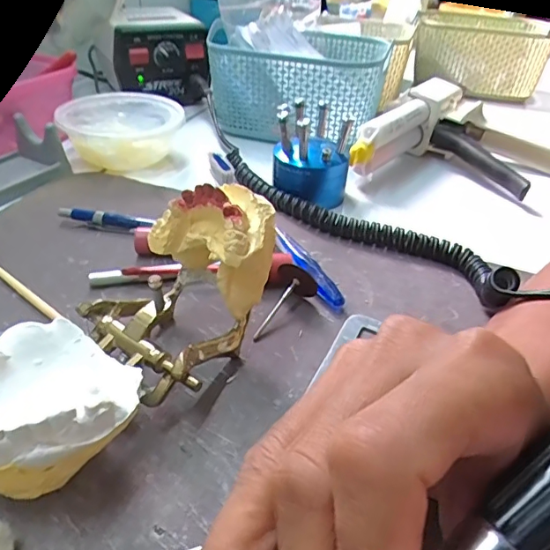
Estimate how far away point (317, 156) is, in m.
0.366
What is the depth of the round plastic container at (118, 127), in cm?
44.9
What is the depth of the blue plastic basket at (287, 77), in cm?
50.8
